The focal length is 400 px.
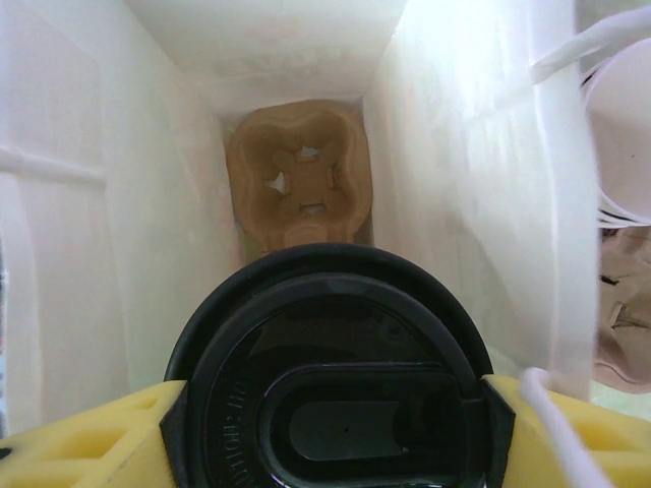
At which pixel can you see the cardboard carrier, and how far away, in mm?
[300,178], 304 mm

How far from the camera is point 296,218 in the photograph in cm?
29.8

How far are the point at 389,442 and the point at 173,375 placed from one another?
0.165 ft

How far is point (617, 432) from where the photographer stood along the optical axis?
0.066 meters

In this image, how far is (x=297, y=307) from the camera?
8.5cm

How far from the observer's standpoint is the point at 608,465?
5.7 cm

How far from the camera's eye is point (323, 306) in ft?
0.280

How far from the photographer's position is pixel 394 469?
0.085 m

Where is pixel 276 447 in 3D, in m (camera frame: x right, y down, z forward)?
(-0.011, 0.043, 0.083)

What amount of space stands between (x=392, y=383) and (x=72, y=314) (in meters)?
0.082

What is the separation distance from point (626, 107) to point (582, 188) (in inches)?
6.93

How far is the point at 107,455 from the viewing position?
0.061 metres

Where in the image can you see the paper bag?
(458,153)

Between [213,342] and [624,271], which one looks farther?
[624,271]

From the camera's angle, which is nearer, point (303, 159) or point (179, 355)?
point (179, 355)

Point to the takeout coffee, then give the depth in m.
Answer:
(326, 336), 0.086 m

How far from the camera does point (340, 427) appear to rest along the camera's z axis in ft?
0.277

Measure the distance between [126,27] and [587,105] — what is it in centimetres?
20.5

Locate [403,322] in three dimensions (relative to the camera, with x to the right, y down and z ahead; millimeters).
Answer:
(16, 17, 86)

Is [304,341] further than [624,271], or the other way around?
[624,271]
